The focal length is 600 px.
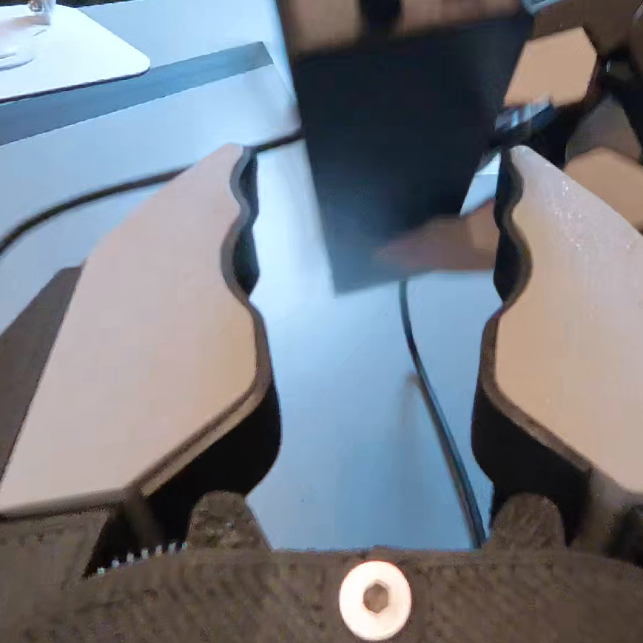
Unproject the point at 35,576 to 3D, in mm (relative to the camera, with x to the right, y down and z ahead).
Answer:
(-26, 22, 64)

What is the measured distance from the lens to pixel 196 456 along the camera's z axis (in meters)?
0.072

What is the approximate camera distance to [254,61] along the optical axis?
0.561 meters

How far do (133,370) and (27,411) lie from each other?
12 millimetres

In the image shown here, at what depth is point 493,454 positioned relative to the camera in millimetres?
78

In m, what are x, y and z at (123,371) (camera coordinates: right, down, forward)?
(-0.024, 0.005, 0.080)

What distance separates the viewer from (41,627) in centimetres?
5.7

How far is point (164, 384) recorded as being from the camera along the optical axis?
7.8cm

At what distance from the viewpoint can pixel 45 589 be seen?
63 millimetres

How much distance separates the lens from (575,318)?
8.1cm

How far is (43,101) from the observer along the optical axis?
45.1 centimetres

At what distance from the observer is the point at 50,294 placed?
0.298ft

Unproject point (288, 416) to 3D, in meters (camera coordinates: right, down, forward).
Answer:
(-0.014, 0.040, 0.301)
